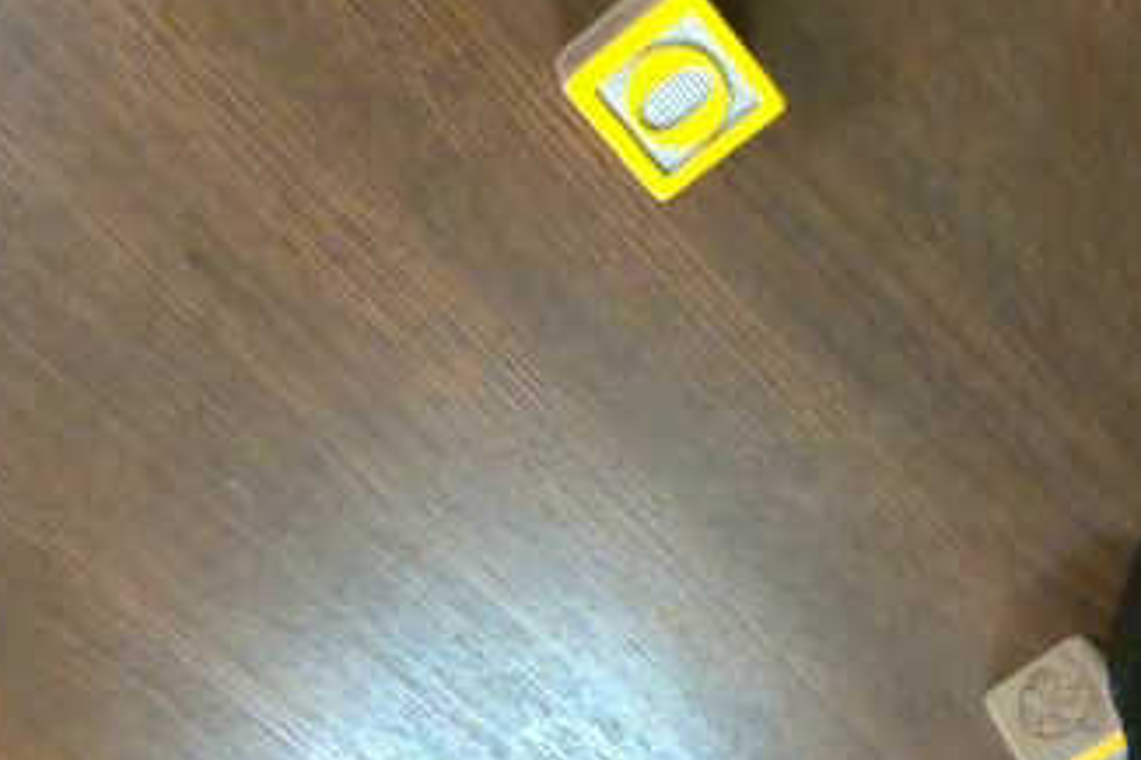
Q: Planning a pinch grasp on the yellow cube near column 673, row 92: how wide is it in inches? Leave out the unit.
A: 1.2
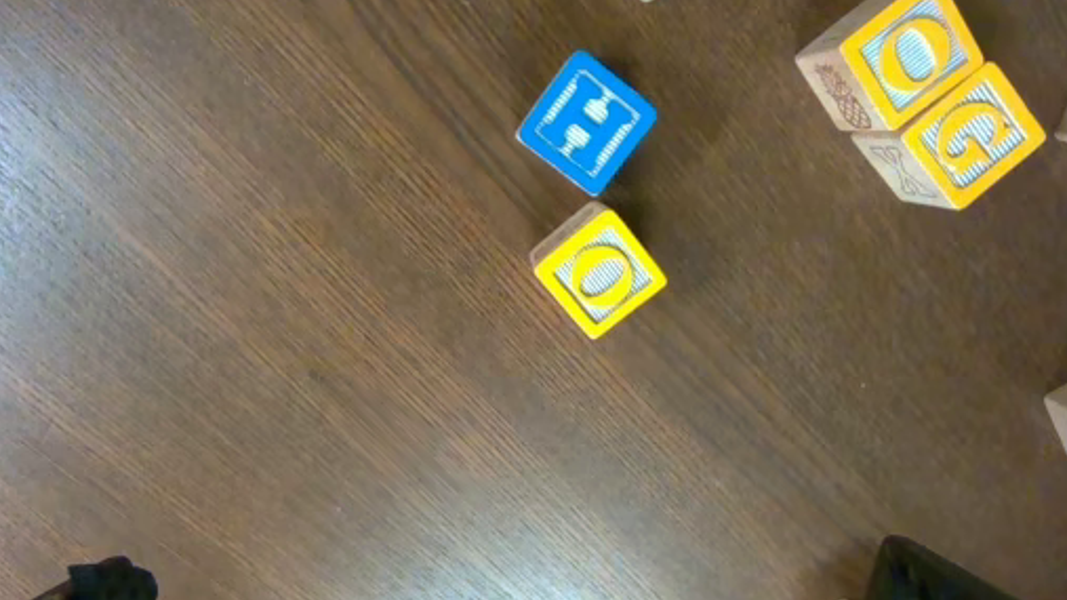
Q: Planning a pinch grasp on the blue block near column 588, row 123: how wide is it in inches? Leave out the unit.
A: 1.2
